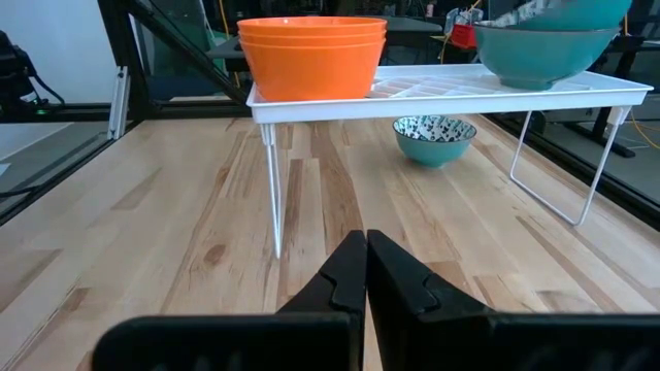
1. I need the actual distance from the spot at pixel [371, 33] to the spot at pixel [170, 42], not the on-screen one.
0.547 metres
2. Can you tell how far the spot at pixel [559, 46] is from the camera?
0.267 metres
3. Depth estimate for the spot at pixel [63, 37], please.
2.008 metres
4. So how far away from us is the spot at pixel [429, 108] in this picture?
0.273 metres
